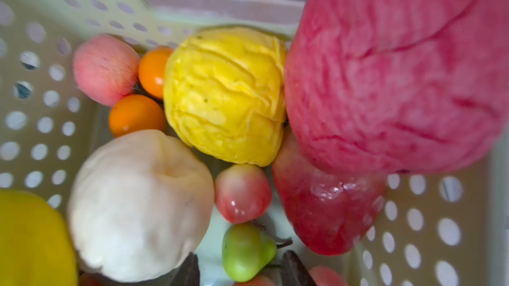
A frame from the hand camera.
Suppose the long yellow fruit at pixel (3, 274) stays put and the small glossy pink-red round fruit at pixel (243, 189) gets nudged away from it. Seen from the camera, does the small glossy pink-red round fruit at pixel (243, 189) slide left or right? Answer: right
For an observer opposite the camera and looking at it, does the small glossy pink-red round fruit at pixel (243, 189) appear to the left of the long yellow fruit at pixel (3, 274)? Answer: yes
